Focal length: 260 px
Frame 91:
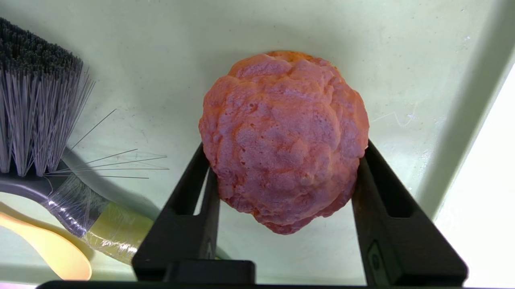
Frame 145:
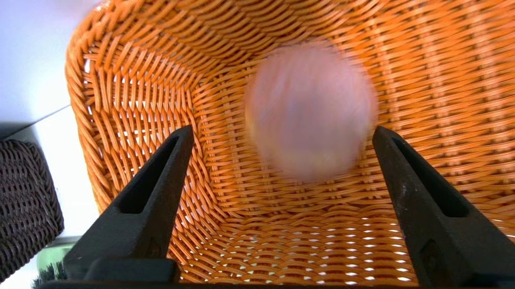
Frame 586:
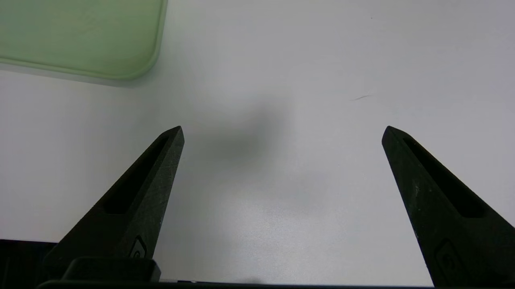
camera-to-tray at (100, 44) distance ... 23 cm
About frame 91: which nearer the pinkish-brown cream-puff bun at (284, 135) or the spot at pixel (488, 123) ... The pinkish-brown cream-puff bun at (284, 135)
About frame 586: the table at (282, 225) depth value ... 24 cm
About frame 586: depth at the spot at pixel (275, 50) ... 25 cm
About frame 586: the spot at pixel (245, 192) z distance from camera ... 24 cm
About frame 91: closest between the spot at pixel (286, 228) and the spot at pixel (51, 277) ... The spot at pixel (286, 228)
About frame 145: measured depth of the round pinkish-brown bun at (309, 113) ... 18 cm
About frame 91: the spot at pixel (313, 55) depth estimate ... 12 cm
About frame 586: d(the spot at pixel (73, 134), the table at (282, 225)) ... 20 cm
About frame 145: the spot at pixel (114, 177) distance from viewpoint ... 17 cm
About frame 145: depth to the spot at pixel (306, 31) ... 17 cm
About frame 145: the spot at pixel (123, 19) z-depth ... 15 cm
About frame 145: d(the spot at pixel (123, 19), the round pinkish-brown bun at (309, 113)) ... 13 cm
